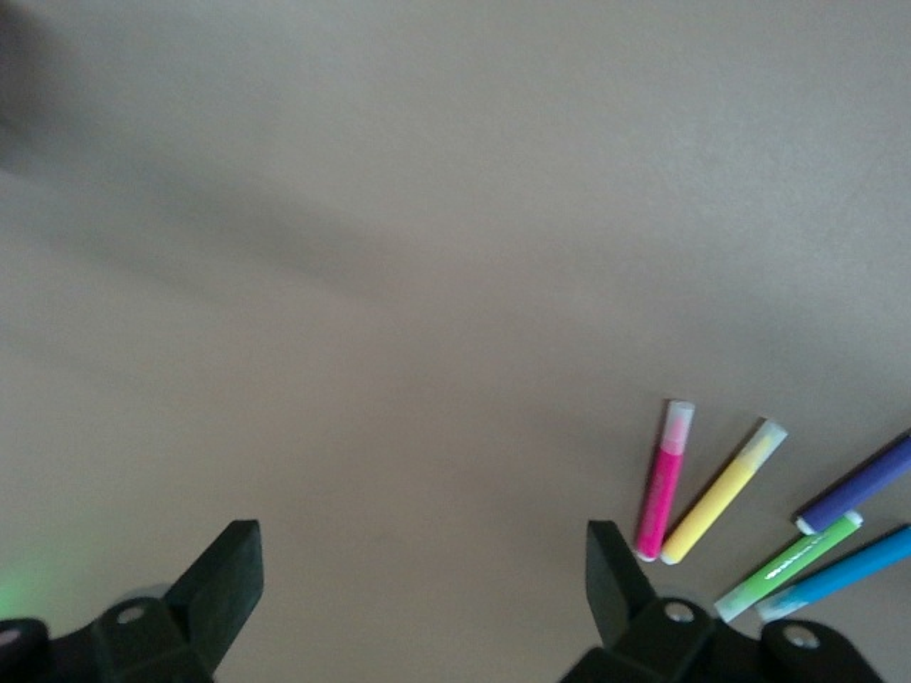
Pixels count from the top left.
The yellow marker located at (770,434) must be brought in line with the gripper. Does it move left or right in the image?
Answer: left
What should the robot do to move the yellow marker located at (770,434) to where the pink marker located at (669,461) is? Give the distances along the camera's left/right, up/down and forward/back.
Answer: left 6.5 centimeters, down 1.9 centimeters and forward 0.7 centimeters
